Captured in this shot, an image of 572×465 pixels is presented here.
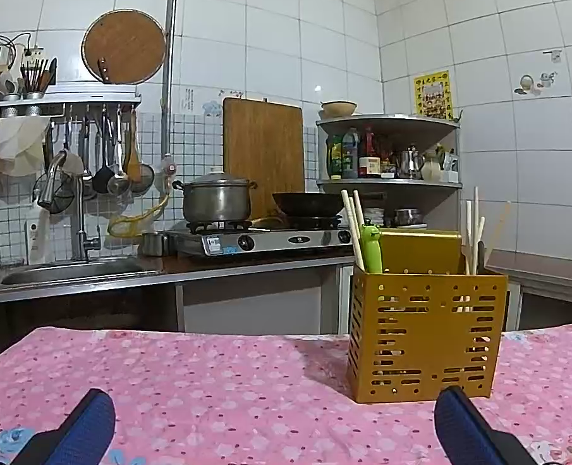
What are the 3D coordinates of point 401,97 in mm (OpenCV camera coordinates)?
(694, -835, 2209)

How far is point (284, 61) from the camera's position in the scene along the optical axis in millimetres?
1914

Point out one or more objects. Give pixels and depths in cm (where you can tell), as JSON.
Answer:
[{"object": "pink floral tablecloth", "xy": [210, 450], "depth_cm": 26.4}, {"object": "sink", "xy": [77, 272]}, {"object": "pot", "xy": [217, 200], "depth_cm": 132.1}, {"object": "orange slotted utensil holder", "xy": [426, 336], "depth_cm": 34.7}]

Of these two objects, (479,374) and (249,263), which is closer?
(479,374)

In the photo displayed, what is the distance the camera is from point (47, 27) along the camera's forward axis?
1.257m

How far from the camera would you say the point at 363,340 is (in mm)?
350

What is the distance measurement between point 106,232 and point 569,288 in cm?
163.3

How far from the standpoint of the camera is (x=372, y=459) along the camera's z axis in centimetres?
25.5

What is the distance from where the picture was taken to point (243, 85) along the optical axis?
1791 mm

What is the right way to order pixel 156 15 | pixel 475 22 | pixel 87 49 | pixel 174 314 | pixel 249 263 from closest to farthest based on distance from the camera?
pixel 174 314 < pixel 249 263 < pixel 87 49 < pixel 156 15 < pixel 475 22

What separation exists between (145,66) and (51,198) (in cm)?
75.1

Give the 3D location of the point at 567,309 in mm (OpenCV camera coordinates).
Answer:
(892, 209, 978)

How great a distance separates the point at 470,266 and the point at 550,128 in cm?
155.7

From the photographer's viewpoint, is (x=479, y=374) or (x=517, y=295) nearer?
(x=479, y=374)

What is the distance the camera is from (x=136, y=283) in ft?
3.216

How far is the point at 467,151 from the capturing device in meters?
1.862

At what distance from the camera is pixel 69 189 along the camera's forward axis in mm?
1316

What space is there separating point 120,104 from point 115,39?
325mm
